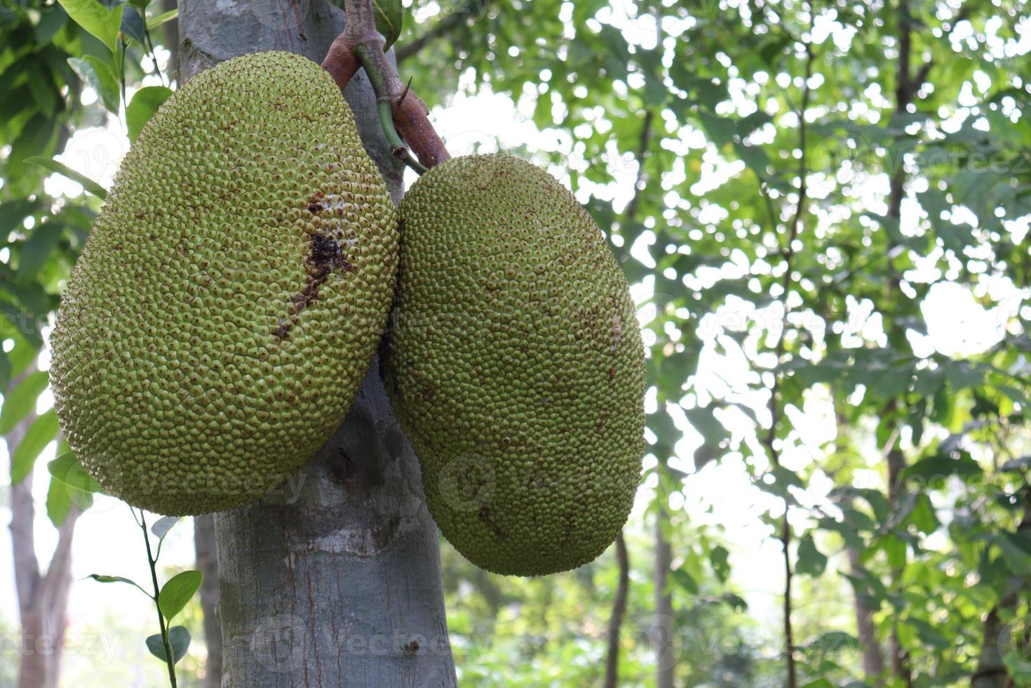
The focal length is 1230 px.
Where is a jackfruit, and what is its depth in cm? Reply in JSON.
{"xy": [227, 290], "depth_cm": 90.9}
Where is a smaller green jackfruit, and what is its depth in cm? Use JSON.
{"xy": [517, 365], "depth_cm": 99.7}
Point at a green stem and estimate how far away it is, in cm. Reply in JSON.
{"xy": [386, 109], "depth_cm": 108.7}
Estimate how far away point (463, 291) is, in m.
1.009
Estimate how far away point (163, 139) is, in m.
0.983
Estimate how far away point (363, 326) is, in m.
0.964
